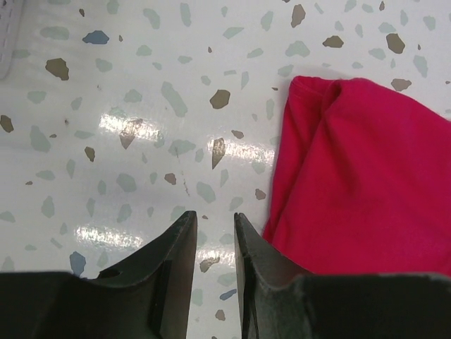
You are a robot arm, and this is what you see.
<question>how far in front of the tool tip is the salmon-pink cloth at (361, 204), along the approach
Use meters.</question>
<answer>Around 0.055 m</answer>
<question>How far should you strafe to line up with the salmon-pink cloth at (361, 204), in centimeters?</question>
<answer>12.2 cm right</answer>
